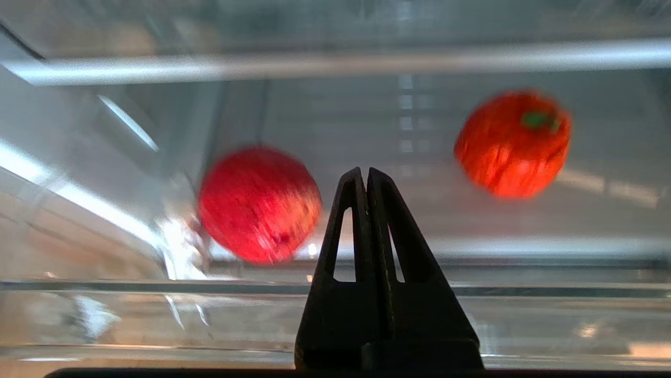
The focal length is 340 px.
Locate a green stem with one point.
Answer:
(536, 121)

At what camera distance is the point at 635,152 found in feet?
0.904
